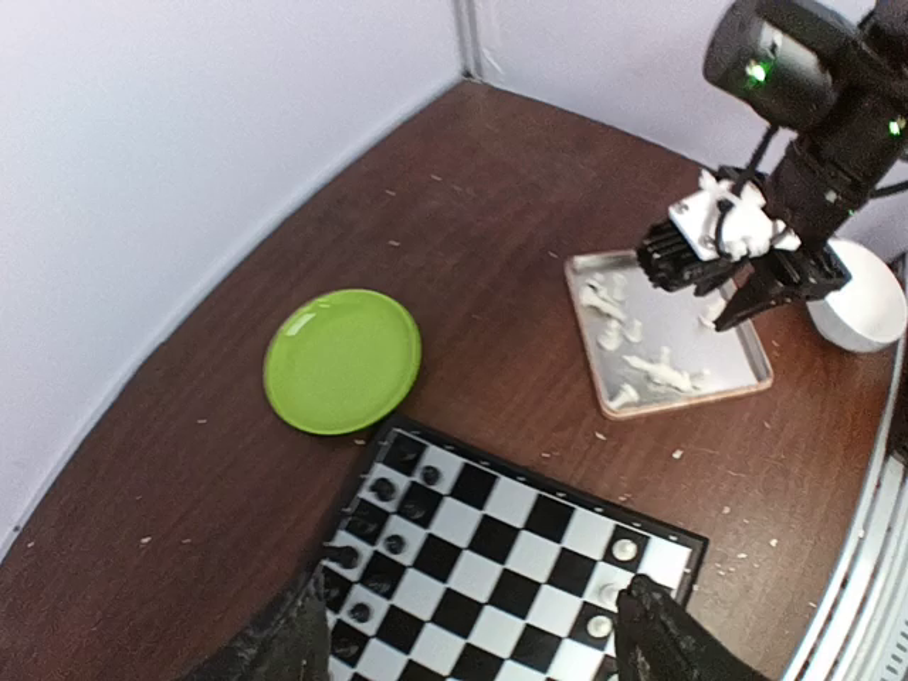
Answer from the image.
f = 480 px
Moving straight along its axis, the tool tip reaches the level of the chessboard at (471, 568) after 17 cm.
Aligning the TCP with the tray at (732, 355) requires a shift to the right.
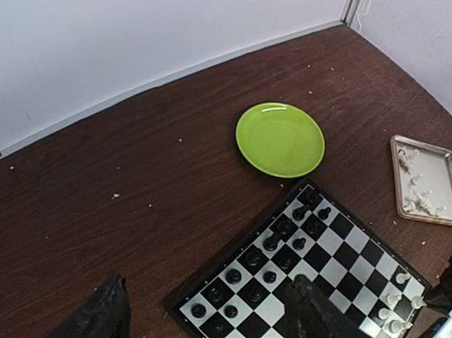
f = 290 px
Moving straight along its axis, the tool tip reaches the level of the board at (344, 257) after 19 cm.
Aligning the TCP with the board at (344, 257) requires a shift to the right.
